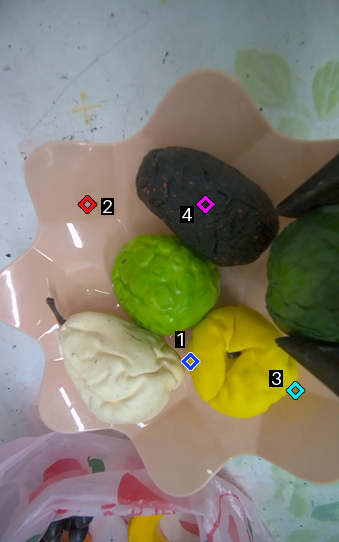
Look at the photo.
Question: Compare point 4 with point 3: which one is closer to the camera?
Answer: point 4

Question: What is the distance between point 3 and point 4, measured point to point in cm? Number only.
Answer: 15.1

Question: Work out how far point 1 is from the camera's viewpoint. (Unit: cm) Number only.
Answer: 12.2

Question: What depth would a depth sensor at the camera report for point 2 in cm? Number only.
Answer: 13.9

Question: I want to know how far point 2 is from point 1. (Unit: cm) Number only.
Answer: 12.9

